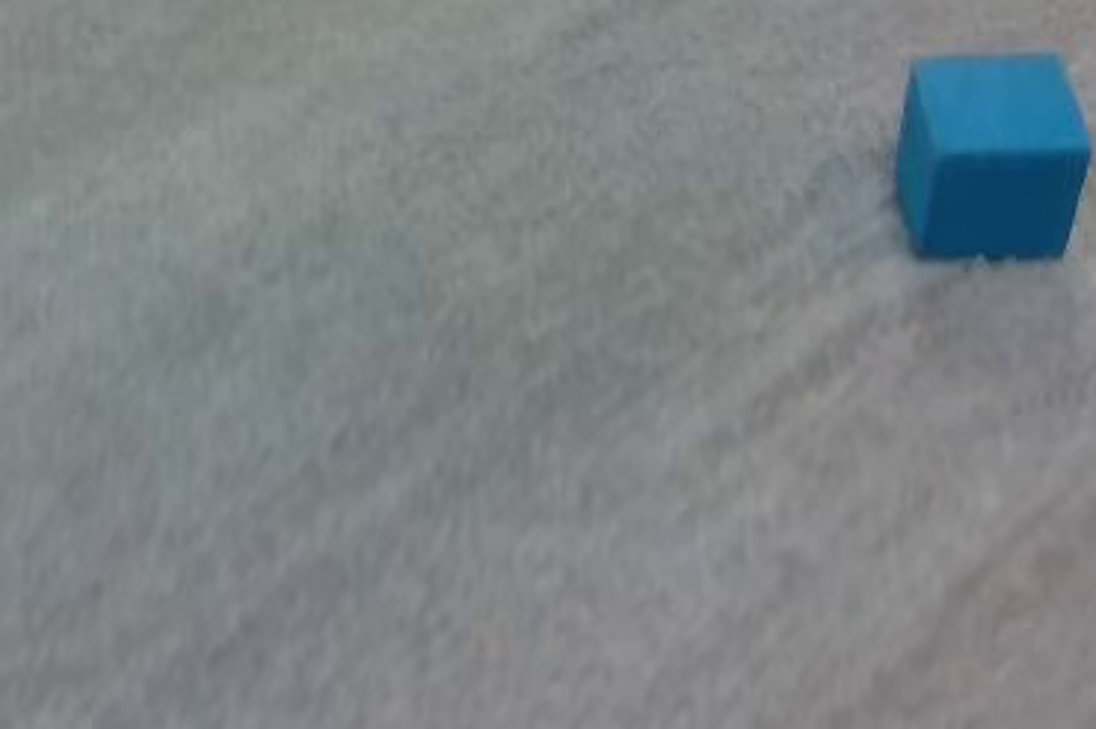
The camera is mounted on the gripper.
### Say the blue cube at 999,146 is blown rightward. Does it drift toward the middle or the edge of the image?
The edge

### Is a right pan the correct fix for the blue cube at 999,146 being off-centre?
Yes

